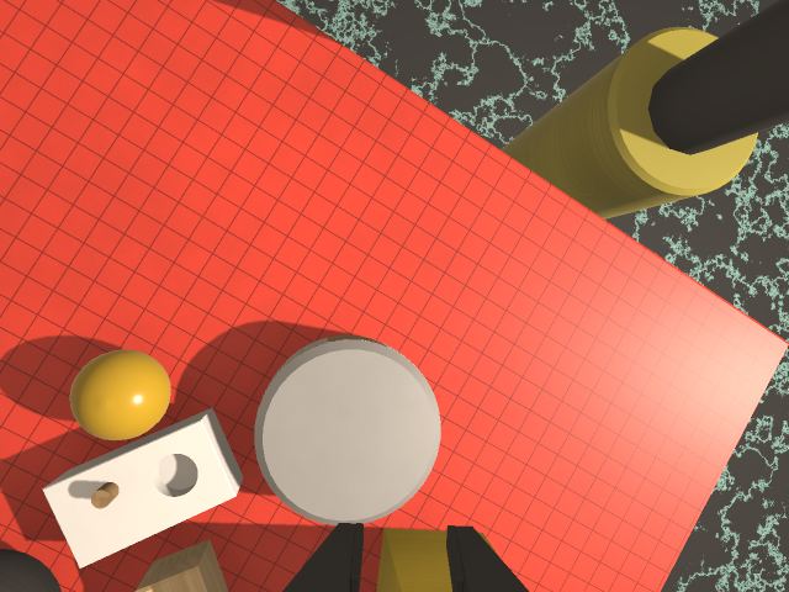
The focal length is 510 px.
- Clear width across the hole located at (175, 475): 19 millimetres
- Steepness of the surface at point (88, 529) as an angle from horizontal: 0 degrees
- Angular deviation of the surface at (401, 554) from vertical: 0 degrees
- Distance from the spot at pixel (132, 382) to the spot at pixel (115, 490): 49 millimetres
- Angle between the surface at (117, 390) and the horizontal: 21 degrees
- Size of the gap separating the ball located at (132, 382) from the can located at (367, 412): 40 millimetres
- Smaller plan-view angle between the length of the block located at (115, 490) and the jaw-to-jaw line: 24 degrees
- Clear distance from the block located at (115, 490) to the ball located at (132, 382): 4 millimetres
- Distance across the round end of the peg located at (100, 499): 8 millimetres
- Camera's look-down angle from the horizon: 81 degrees
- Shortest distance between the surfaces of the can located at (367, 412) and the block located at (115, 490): 16 millimetres
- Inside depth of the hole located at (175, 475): 9 millimetres
